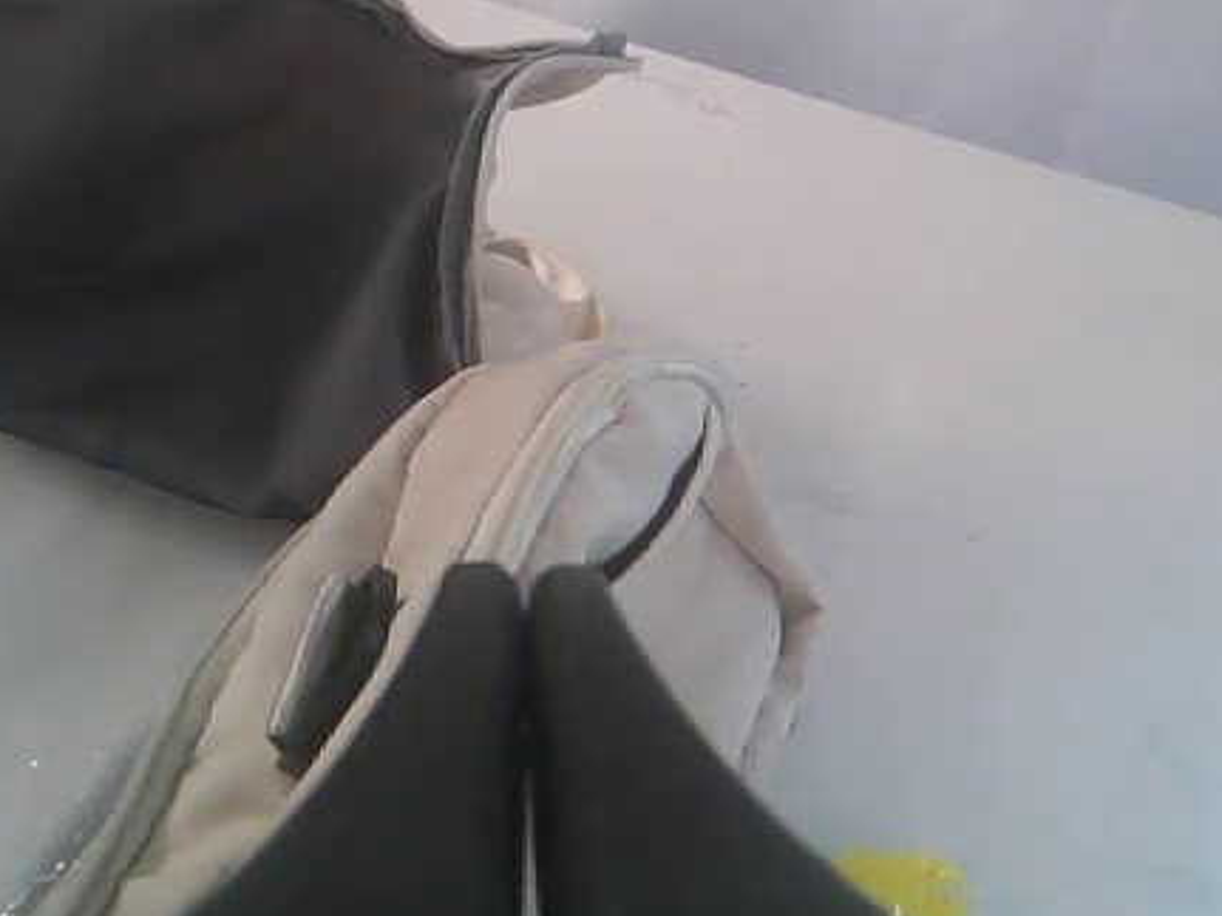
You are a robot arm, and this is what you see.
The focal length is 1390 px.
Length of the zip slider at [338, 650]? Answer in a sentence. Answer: In real life, the zip slider at [338, 650] is about 4.9 centimetres long.
